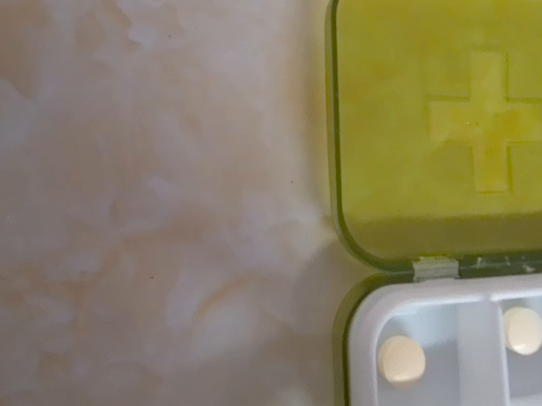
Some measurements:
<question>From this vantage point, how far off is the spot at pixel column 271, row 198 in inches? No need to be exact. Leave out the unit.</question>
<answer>5</answer>
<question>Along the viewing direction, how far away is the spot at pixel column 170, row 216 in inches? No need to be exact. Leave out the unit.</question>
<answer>4</answer>
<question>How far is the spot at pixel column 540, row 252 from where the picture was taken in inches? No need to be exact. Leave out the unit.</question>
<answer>5</answer>
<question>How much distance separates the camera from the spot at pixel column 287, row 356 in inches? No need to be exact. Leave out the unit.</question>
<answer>4</answer>
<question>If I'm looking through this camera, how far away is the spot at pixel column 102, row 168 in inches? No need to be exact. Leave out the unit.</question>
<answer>4</answer>
